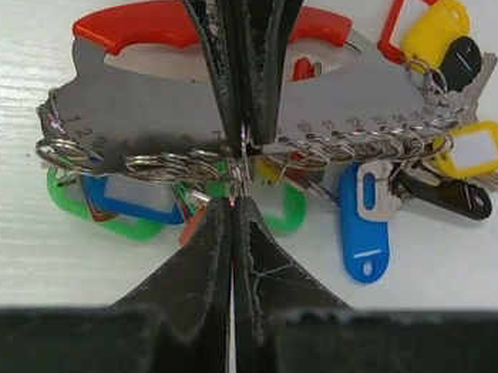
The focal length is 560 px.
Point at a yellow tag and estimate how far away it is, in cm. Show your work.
Location: (444, 22)
Edges: (420, 19), (449, 45)
Span in pixels = √((449 - 420)² + (45 - 19)²) = 39 px
Physical span ≈ 1.7 cm
Depth = focal length · physical span / span in pixels = 560 · 1.7 / 39 = 24.4 cm
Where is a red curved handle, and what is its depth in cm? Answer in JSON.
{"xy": [160, 22], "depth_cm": 21.2}
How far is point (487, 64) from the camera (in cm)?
25.4
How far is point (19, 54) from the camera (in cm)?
21.3
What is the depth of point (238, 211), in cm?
13.1
